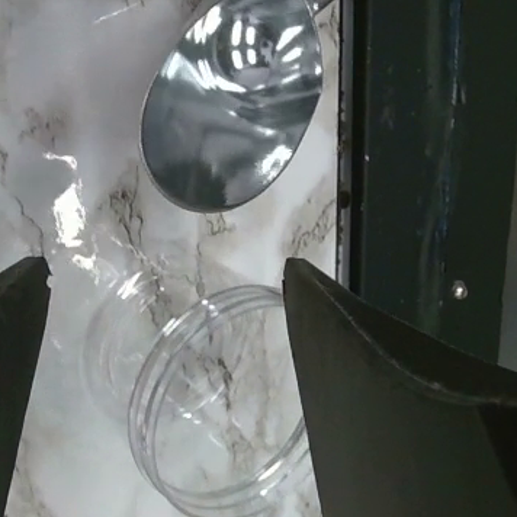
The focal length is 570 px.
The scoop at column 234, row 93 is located 8.3 centimetres from the end effector's fingertips.
